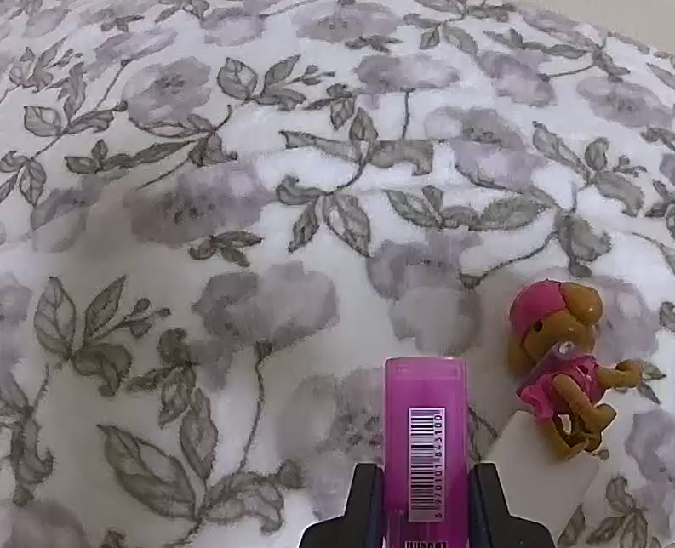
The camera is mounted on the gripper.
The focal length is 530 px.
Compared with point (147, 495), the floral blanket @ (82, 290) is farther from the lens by 51 millimetres.
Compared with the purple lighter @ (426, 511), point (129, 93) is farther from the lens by 223 millimetres.
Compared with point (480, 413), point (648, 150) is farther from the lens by 85 millimetres.
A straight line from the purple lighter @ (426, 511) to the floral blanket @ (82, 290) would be 212 millimetres long.
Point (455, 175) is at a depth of 274 millimetres.
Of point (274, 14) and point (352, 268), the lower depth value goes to point (352, 268).
